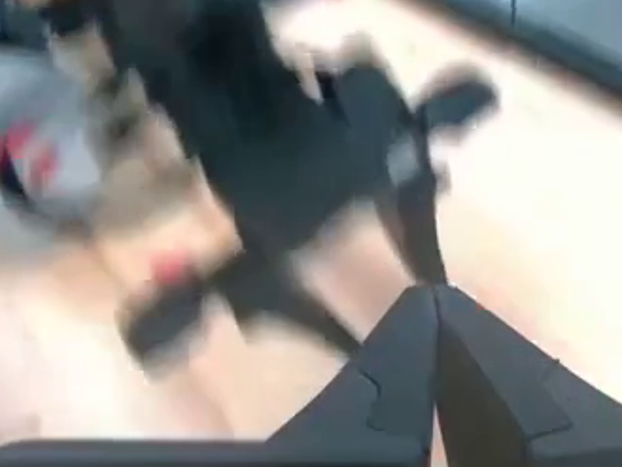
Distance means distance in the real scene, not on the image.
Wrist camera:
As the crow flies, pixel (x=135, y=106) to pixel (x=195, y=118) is 0.348 m.
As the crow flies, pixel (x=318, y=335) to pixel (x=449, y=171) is 0.243 m.
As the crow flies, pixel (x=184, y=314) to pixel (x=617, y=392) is 0.260 m.
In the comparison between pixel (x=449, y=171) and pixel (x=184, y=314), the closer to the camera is pixel (x=184, y=314).
